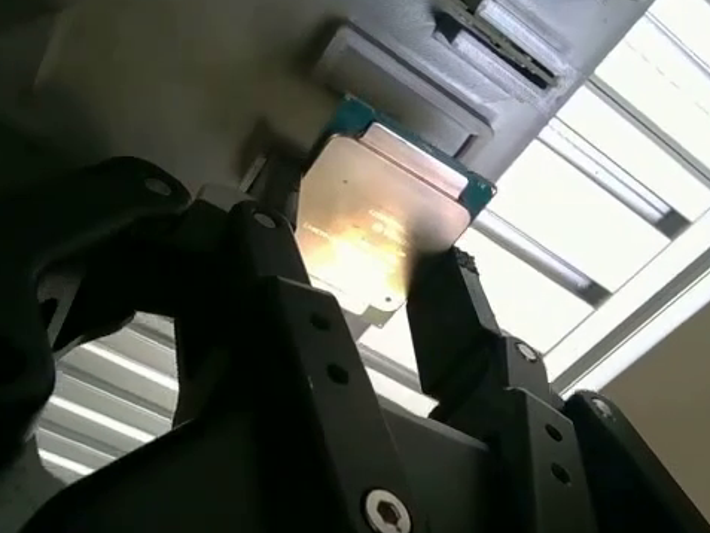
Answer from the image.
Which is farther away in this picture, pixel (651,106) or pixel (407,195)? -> pixel (651,106)
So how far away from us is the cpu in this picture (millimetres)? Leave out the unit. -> 142
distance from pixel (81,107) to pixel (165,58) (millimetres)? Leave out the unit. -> 33
